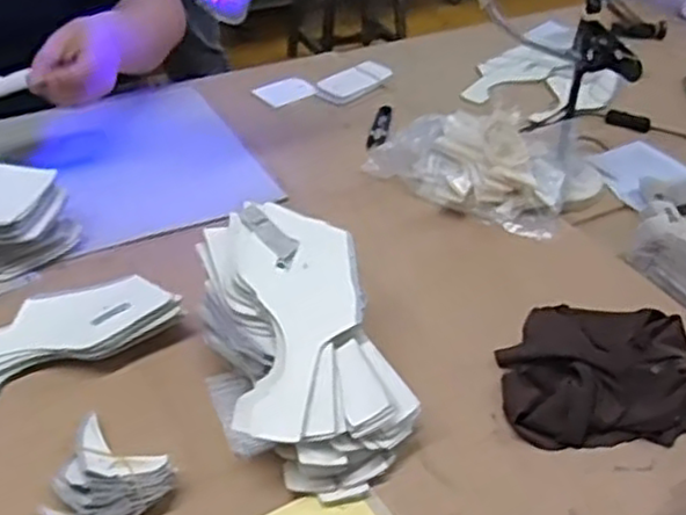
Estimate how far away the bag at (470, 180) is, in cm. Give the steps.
Edges: (391, 133), (589, 200)
Actual size ≈ 23.6 cm
Size in pixels = √((589 - 391)² + (200 - 133)²) = 209 px
Focal length ≈ 800 px
Depth = focal length × actual size / size in pixels = 800 × 23.6 / 209 = 90.3 cm
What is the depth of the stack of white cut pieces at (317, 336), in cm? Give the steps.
Edges: (237, 211), (354, 496)
Actual size ≈ 23.4 cm
Size in pixels = √((354 - 237)² + (496 - 211)²) = 308 px
Depth = focal length × actual size / size in pixels = 800 × 23.4 / 308 = 60.8 cm
